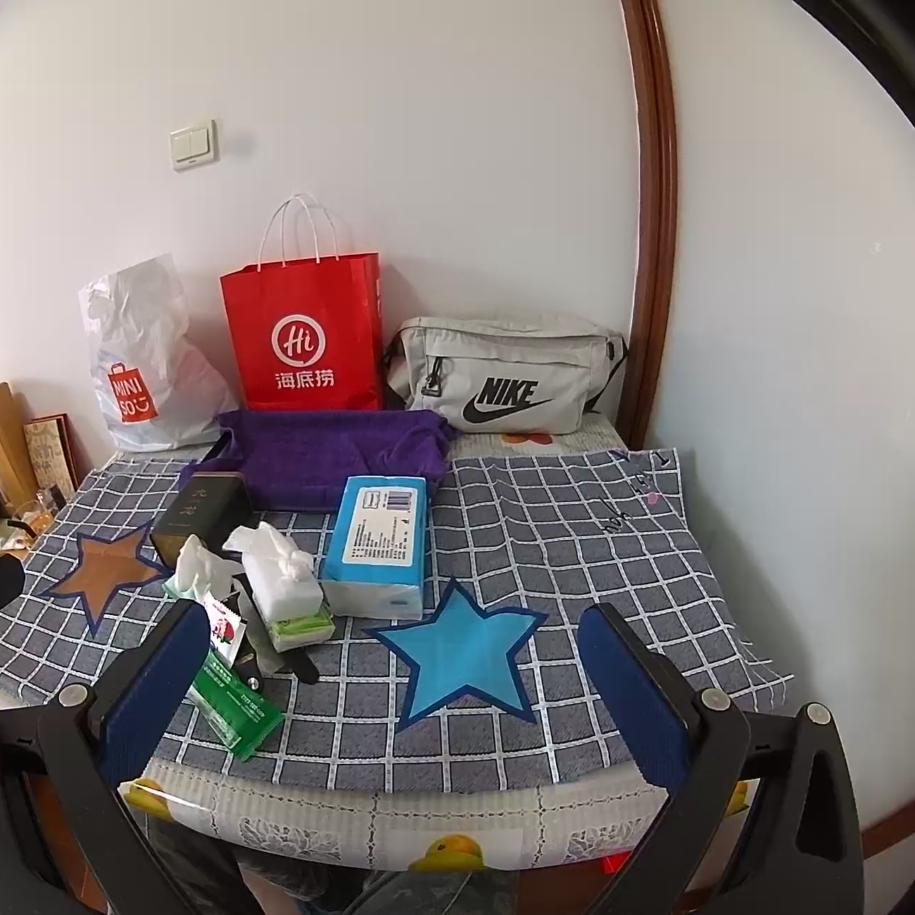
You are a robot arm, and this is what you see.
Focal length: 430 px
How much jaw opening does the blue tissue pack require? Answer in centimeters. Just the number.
9.2

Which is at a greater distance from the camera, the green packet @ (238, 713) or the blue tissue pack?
blue tissue pack

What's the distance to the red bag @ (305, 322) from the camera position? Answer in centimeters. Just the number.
61.6

